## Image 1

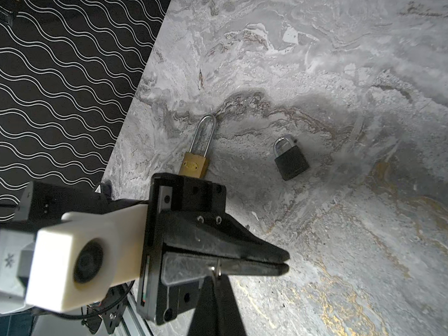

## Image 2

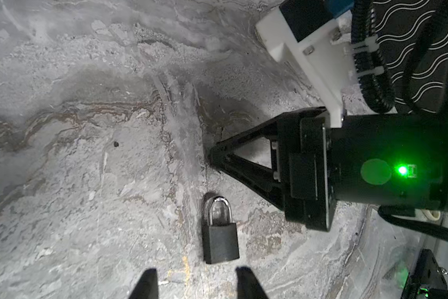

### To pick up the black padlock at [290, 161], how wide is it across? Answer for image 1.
33 millimeters

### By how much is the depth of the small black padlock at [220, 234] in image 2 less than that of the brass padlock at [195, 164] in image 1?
139 millimeters

